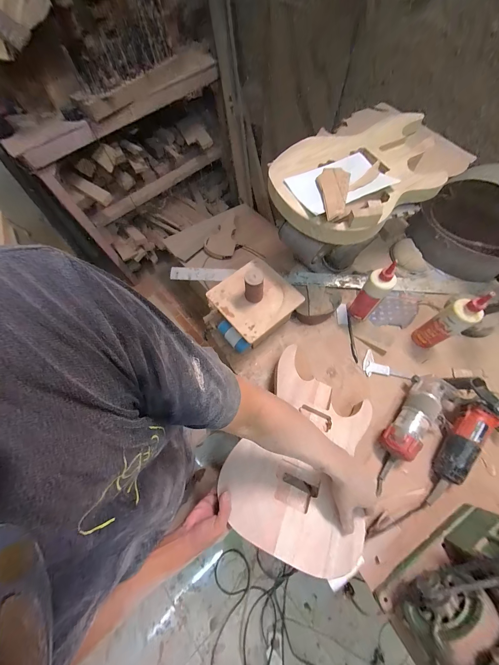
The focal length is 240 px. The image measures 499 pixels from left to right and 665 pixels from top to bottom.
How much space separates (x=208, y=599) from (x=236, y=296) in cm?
134.7

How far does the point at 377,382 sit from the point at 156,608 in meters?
1.365

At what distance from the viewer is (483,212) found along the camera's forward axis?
77.8 cm

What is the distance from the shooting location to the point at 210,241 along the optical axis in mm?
1432

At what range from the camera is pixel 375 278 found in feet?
2.008

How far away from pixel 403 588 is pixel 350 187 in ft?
2.792

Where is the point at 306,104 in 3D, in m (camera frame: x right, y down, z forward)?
(0.270, -1.076, 1.139)

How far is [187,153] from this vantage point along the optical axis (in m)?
1.388

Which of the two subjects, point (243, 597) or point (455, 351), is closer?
point (455, 351)

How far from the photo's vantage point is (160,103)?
1.053 m

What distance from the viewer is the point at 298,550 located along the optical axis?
0.445 meters

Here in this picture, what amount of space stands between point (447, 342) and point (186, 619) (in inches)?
59.85

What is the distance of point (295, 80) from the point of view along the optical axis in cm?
108.7

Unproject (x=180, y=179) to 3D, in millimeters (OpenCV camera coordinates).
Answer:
(-408, -911, 1436)

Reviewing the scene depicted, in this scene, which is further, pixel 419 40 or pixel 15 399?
pixel 419 40

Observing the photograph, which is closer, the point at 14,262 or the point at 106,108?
the point at 14,262

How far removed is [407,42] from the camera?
2.241 ft

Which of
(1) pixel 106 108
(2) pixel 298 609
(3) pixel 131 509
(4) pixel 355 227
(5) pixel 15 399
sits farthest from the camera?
(2) pixel 298 609

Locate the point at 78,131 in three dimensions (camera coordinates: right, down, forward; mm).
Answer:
(-656, -774, 928)

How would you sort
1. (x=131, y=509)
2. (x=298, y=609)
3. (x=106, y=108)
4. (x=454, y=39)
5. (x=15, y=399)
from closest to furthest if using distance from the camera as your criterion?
(x=15, y=399)
(x=131, y=509)
(x=454, y=39)
(x=106, y=108)
(x=298, y=609)

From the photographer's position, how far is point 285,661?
3.202 ft

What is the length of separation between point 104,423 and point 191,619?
1468 mm

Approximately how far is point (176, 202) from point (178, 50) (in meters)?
0.660
